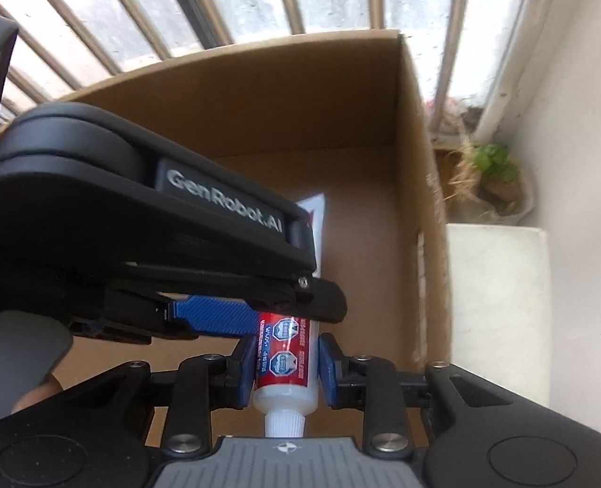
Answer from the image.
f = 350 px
So how far away from us is the spot at (485, 208) in this picture?
64.6cm
Range to the spot at (581, 193)?
42.1cm
How far does the camera sit from the spot at (310, 87)?
19.3cm
How much farther than the spot at (273, 338) is the spot at (182, 27) from the camera?
37.0cm
Looking at this photo, what's the depth of the spot at (555, 235)?
51.7cm
Can you tell how far the spot at (35, 36) is from the camera?
42.6cm
How far is the spot at (182, 27) to the spot at (273, 338)?
57.9cm
If you measured straight from the spot at (485, 208) to the spot at (581, 193) with a ruler, what would you get?
23.6cm
